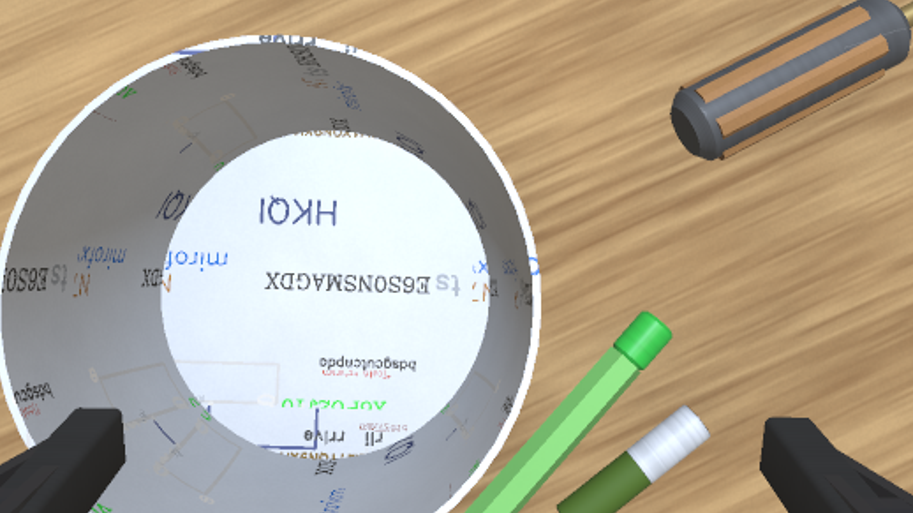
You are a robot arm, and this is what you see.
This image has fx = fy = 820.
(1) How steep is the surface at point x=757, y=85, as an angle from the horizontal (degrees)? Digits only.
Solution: 7
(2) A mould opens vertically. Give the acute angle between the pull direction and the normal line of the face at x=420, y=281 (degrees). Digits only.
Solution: 0
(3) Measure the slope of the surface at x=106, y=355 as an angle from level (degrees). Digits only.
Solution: 86
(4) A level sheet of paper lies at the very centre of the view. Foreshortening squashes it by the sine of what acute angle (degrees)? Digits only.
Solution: 89
